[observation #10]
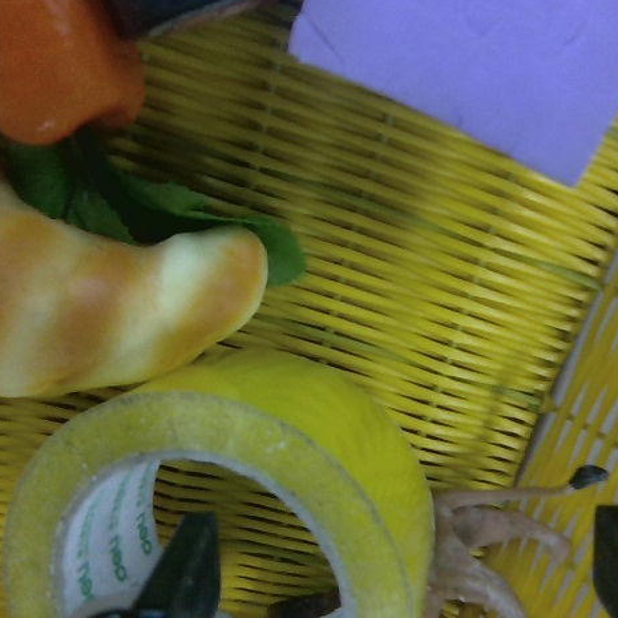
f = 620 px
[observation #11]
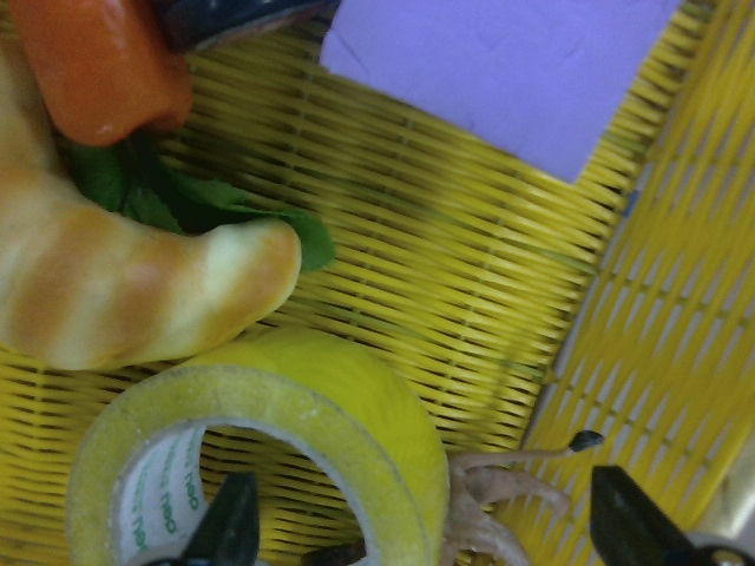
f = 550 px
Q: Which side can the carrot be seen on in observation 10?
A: Left
